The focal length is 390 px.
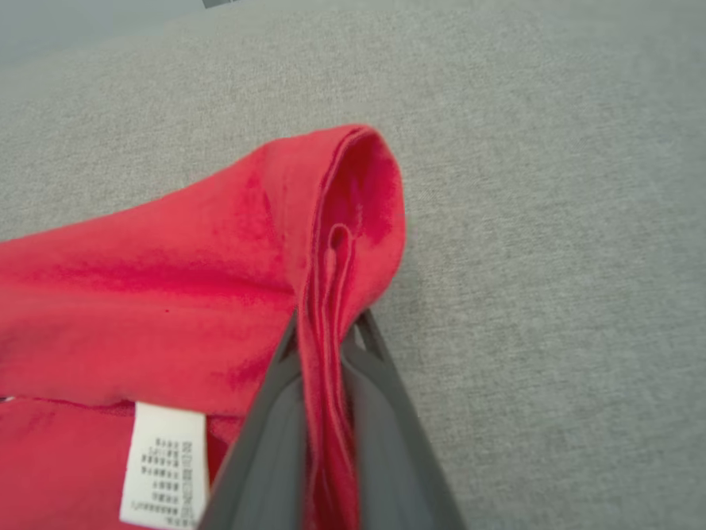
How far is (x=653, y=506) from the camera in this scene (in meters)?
0.11

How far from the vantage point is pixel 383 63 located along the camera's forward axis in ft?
0.71

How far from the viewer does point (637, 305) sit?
0.443 ft

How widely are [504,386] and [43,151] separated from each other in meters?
0.27

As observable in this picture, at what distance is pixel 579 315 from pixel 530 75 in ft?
0.41

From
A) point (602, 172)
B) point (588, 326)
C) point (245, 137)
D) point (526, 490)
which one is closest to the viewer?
point (526, 490)

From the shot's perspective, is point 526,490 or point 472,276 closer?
point 526,490

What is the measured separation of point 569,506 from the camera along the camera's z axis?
111 millimetres

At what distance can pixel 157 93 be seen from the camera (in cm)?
22.7

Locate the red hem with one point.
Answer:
(327, 335)

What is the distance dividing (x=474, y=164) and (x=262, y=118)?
0.355ft

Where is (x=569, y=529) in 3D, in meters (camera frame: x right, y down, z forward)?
(0.058, 0.071, 0.108)

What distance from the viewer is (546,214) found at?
0.507 ft

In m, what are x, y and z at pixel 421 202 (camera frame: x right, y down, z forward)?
(0.027, -0.025, 0.163)

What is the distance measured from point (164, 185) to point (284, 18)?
15.7 centimetres

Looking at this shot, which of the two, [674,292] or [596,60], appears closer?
[674,292]

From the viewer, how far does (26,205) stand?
0.19 m

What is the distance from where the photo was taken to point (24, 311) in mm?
134
